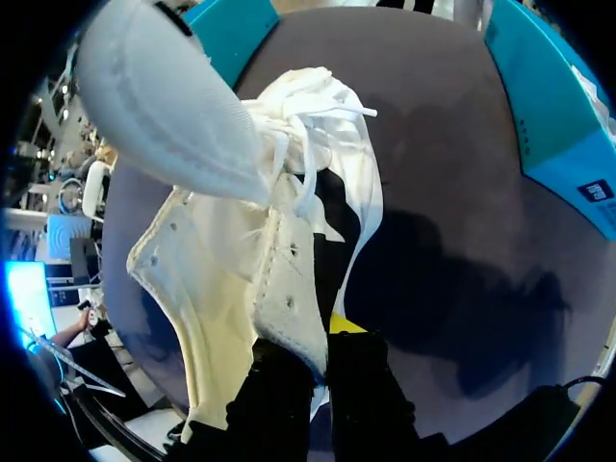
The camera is 18.7 centimetres above the work surface.
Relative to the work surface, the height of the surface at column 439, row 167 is 0.0 centimetres.
